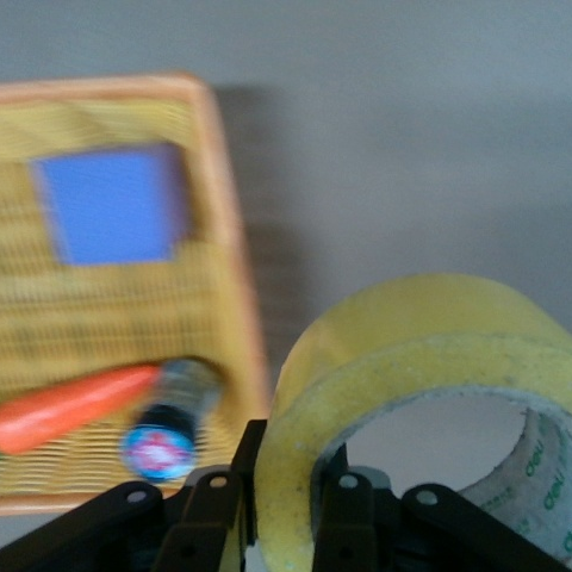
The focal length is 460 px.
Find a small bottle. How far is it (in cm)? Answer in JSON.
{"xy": [159, 446], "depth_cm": 28.6}
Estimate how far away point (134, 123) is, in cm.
26.6
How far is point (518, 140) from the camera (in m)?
0.310
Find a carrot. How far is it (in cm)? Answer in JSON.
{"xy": [37, 417], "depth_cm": 34.3}
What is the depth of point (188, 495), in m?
0.118
